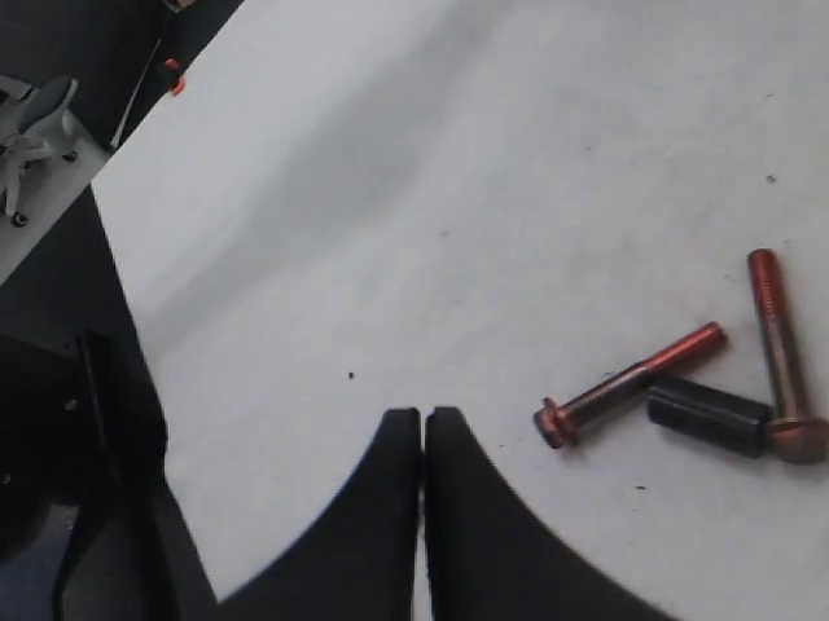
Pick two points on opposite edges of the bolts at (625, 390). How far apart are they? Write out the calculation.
Physical size ≈ 6.9 cm
Opposite edges: (538, 431), (723, 346)
Apparent size = √((723 − 538)² + (431 − 346)²) = 204 px
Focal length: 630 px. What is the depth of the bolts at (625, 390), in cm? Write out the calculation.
Distance = focal length × physical size / apparent size = 630 × 6.9 / 204 = 21.3 cm
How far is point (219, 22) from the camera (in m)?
1.30
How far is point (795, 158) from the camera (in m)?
0.23
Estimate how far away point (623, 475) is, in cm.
21.7
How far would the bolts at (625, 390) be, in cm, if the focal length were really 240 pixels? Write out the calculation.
Distance = focal length × physical size / apparent size = 240 × 6.9 / 204 = 8.1 cm
